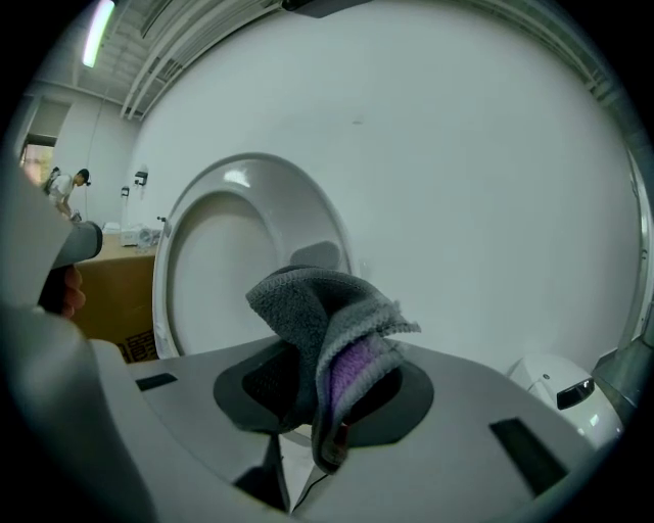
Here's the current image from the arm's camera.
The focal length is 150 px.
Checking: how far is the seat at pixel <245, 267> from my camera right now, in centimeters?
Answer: About 15cm.
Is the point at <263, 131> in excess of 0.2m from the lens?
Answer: Yes.
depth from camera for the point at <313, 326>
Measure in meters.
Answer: About 0.09m.
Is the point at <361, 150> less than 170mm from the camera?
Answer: No.
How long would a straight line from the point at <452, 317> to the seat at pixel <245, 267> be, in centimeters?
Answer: About 42cm.
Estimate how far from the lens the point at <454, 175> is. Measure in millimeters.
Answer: About 267mm.
